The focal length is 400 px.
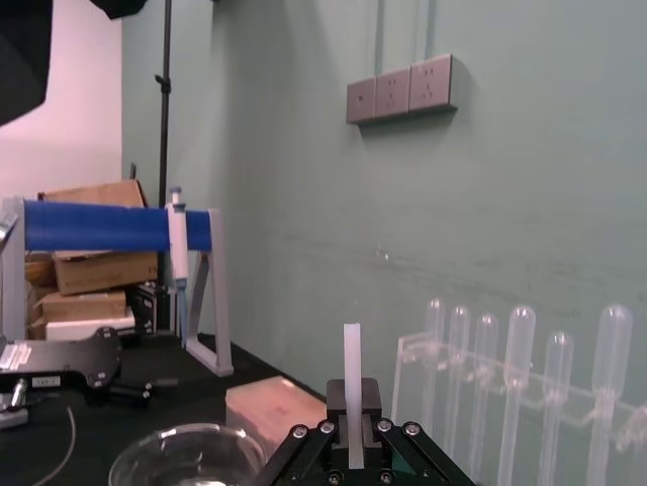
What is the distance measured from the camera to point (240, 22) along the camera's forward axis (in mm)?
1296

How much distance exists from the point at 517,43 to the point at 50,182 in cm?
241.7

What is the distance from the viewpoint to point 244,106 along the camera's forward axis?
4.228ft

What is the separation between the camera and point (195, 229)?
660mm

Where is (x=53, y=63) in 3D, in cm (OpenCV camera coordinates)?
(-149.6, -101.5, 215.2)

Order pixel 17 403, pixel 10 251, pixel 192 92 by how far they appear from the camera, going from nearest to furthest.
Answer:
pixel 17 403 < pixel 10 251 < pixel 192 92

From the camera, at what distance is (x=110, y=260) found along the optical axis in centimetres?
167.9

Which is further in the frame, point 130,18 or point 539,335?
point 130,18

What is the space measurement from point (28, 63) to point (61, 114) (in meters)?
1.363

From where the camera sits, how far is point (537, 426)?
618mm

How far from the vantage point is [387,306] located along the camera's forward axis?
0.860m

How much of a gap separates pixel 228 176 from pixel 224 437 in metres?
1.185

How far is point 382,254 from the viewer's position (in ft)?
2.851

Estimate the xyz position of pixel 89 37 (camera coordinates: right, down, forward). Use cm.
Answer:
(-135.3, -120.3, 224.3)

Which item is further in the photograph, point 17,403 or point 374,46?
point 374,46

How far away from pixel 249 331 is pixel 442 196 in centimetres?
81.4

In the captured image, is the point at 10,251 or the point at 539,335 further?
the point at 539,335

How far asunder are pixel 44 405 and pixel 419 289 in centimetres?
63.7

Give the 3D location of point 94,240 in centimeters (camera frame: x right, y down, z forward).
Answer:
(-32.8, -1.3, 55.7)

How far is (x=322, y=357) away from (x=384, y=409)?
216 mm

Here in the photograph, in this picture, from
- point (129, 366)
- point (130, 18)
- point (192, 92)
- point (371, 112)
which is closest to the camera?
point (129, 366)

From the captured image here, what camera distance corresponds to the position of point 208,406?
0.557 m

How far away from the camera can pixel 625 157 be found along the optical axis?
53.9cm
